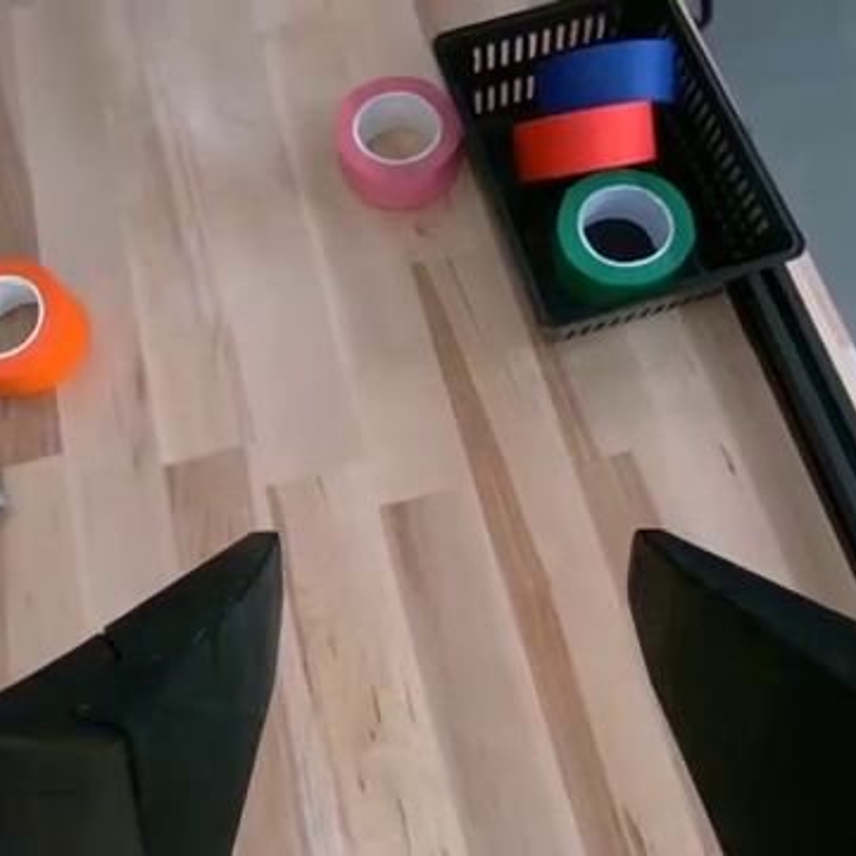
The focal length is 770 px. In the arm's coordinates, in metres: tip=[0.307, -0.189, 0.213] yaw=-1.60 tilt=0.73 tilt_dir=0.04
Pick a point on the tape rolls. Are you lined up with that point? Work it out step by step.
Tape rolls: at (13, 326)
Where the gripper would land if lowered straight down: (449, 669)
Offset right in the image ≈ -0.211 m
Offset up in the image ≈ 0.159 m
Image right, in the arm's axes = (cos(yaw), sin(yaw)) = (cos(-1.60), sin(-1.60)) = (-0.029, -1.000)
Image up, in the arm's axes = (-sin(yaw), cos(yaw)) = (1.000, -0.029)
Move = offset right * image right + offset up * image up = -0.211 * (-0.029, -1.000) + 0.159 * (1.000, -0.029) = (0.165, 0.206) m
New position = tip + move = (0.307, -0.189) + (0.165, 0.206) = (0.472, 0.017) m
Distance to move = sqrt(0.165^2 + 0.206^2) = 0.264 m
Lined up (within 0.02 m)? 0.264 >= 0.02, so no
